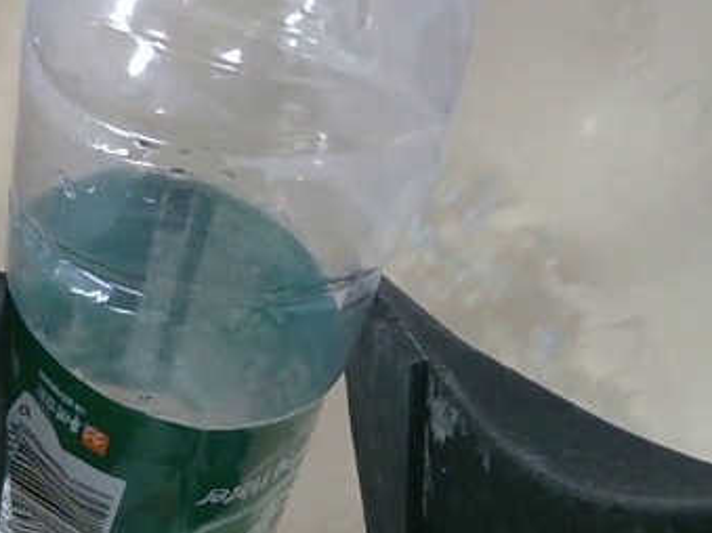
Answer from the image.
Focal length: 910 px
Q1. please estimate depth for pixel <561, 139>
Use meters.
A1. I'd estimate 0.392 metres.

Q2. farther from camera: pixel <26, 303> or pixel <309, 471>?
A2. Pixel <309, 471> is more distant.

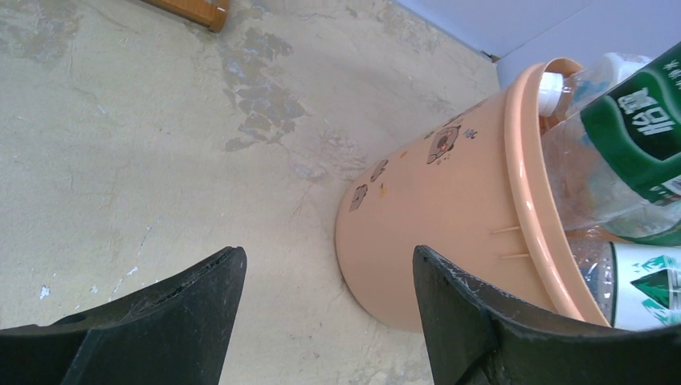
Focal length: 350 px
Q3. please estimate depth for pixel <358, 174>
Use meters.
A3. I'd estimate 0.446 metres.

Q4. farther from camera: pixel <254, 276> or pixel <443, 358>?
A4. Pixel <254, 276> is more distant.

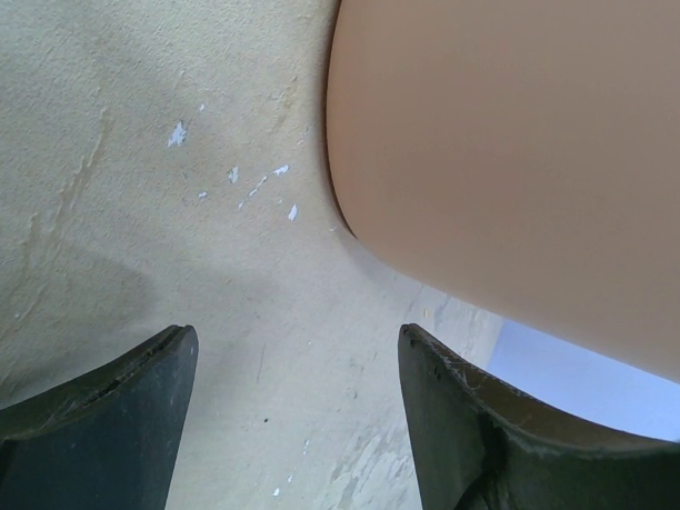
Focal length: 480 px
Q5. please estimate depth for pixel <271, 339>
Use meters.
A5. I'd estimate 0.219 metres.

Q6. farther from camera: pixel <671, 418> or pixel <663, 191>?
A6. Pixel <671, 418> is more distant.

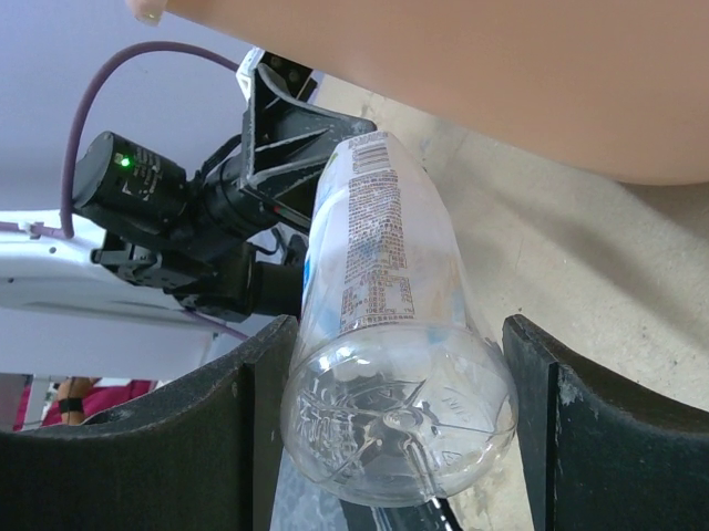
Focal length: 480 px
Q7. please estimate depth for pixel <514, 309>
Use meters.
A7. I'd estimate 0.300 metres.

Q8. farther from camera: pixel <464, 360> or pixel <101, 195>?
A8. Pixel <101, 195> is more distant.

